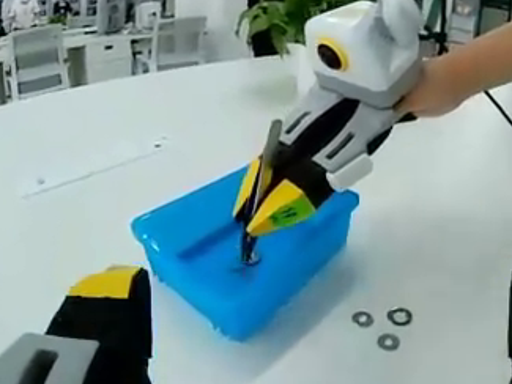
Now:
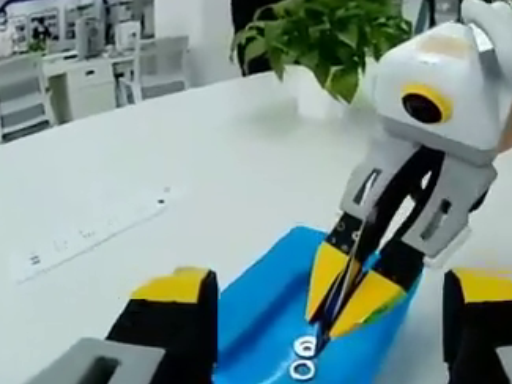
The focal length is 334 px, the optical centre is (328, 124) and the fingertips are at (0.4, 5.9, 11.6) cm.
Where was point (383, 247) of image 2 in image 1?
[300, 165]
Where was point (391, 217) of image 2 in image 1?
[315, 148]
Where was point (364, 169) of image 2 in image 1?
[299, 111]
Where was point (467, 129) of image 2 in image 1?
[362, 75]
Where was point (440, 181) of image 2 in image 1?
[351, 121]
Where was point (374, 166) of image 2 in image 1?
[306, 109]
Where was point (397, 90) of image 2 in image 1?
[314, 43]
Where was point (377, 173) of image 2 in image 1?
[307, 115]
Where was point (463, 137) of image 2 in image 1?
[360, 81]
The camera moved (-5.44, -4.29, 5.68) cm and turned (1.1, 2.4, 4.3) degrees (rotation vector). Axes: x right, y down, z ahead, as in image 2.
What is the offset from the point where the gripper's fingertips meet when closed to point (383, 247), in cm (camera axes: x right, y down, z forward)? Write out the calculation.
In image 1: (300, 165)
Lens distortion: small
Corrected for the turn = (300, 165) rotated by (-1.1, -2.4, -4.3) degrees = (289, 174)
Disparity in x = 289 − 383 = -94 px
Pixels from centre = 289 − 328 = -39 px
Depth = (focal length × move right − pixels from centre × move ahead) ÷ disparity = (334 × (-5.44) − (-39) × 5.68) ÷ (-94) = (-1816.96 − (-221.52)) ÷ (-94) = -1595.44 ÷ (-94) = 17.0 cm
Right of the camera ≈ 3.0 cm
Down from the camera ≈ 6.7 cm
Offset = (right, down, depth) − fingertips = (3.0, 6.7, 17.0) − (0.4, 5.9, 11.6) = (2.6, 0.8, 5.4) cm
Between the fingers? no
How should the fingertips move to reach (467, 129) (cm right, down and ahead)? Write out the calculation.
In image 1: (362, 75)
Lens distortion: small
Corrected for the turn = (362, 75) rotated by (-1.1, -2.4, -4.3) degrees = (344, 80)
Disparity in x = 344 − 467 = -123 px
Pixels from centre = 344 − 328 = 16 px
Depth = (focal length × move right − pixels from centre × move ahead) ÷ disparity = (334 × (-5.44) − 16 × 5.68) ÷ (-123) = (-1816.96 − 90.88) ÷ (-123) = -1907.84 ÷ (-123) = 15.5 cm
Right of the camera ≈ 6.9 cm
Down from the camera ≈ 0.3 cm
Offset = (right, down, depth) − fingertips = (6.9, 0.3, 15.5) − (0.4, 5.9, 11.6) = (6.5, -5.6, 3.9) cm
Between the fingers? no
